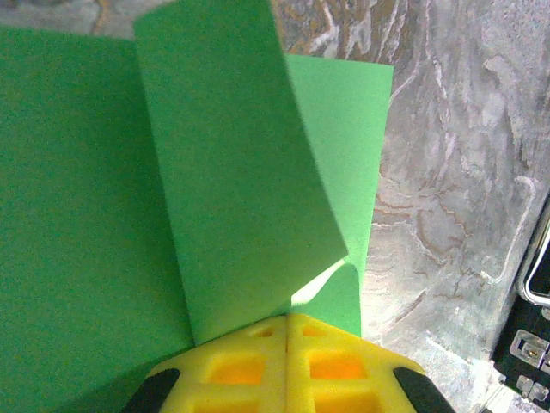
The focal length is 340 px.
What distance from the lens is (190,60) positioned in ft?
0.17

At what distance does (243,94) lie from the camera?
0.06 meters

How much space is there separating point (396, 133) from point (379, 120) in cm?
1.2

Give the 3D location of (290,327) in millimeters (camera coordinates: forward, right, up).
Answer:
(80, 3, -28)

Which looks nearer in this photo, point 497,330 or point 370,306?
point 370,306

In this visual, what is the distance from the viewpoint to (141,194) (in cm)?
5.6

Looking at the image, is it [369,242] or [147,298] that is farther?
[369,242]

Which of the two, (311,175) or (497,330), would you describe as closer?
(311,175)

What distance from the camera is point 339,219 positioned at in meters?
0.09

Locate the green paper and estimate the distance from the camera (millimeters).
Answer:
[232,171], 63 millimeters

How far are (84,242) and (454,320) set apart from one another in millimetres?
216

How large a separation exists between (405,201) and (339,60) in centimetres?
6.0

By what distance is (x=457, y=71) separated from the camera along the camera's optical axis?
0.11 metres

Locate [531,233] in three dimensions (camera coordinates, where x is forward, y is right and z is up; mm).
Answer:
(276, 209, -22)

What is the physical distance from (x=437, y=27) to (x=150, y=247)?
0.325ft

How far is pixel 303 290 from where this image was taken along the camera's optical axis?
0.09 m

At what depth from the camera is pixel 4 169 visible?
1.70 inches

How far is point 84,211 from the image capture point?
0.05 meters
